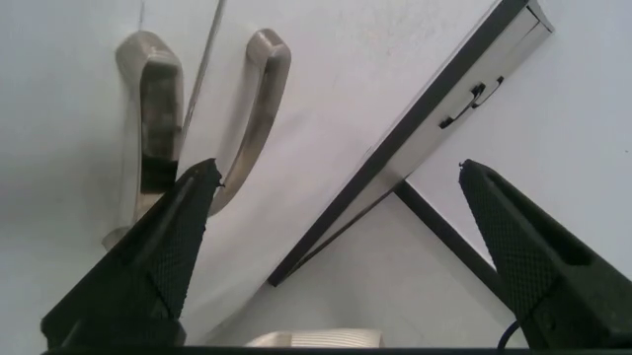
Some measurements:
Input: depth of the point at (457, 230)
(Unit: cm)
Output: Approximately 114.0 cm.
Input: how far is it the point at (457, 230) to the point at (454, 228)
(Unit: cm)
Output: Around 1.6 cm, point to point.
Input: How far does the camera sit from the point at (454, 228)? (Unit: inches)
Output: The depth is 44.7 in.
